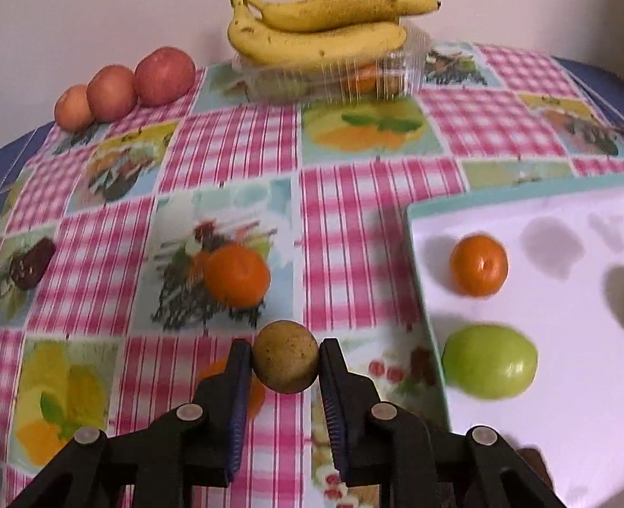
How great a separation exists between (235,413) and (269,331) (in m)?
0.039

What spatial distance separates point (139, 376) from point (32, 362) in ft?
0.397

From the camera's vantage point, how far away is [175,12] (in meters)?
0.340

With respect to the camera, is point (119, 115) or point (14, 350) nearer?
point (14, 350)

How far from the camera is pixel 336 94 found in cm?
30.0

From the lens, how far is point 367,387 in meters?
0.092

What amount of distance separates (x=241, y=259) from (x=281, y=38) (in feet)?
0.688

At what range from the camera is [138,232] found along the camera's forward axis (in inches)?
9.93

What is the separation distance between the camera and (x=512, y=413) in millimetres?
149

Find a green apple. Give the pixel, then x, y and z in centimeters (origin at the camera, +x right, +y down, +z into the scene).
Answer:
[490,361], at (8.4, 4.9, 13.5)

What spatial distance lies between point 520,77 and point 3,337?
646mm

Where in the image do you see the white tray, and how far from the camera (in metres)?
(551,209), 0.208 metres

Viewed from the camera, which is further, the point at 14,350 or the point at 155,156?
the point at 155,156

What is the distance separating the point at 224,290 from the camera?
7.27 inches

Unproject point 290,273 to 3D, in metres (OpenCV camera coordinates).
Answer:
(-0.014, 0.013, 0.217)

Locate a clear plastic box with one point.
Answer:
(332, 75)

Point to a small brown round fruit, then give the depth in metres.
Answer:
[286, 364], 0.110 metres

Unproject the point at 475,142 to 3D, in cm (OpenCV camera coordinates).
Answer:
(14.1, -9.4, 25.1)

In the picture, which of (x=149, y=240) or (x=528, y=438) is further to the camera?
(x=149, y=240)

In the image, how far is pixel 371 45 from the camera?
0.261 m

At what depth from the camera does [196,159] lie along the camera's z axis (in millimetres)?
283
